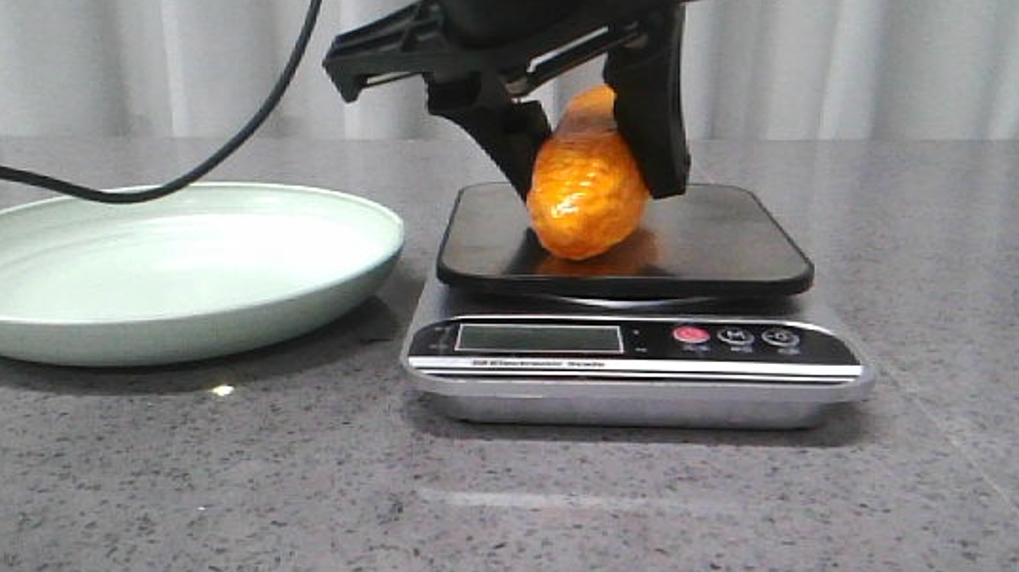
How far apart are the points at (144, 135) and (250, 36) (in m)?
0.155
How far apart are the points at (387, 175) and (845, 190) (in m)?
0.382
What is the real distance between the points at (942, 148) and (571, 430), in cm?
68.1
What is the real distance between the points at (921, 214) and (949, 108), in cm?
9.4
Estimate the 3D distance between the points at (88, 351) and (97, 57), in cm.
57.9
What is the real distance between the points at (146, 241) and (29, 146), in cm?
38.6
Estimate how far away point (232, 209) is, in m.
0.480
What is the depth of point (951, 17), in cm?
79.0
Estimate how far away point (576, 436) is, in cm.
29.2
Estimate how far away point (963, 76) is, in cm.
79.8
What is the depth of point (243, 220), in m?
0.479
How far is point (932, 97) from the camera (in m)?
0.812
